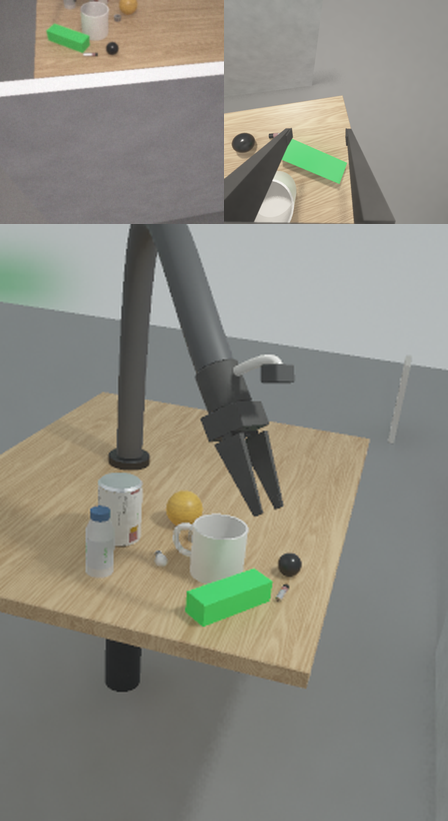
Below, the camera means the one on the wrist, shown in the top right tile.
| greater camera distance (the point at (310, 172), the ball at (243, 142)) | The point at (310, 172). |
| the block at (315, 161) depth | 28.8 centimetres. |
| measured depth of the point at (348, 98) | 105.5 centimetres. |
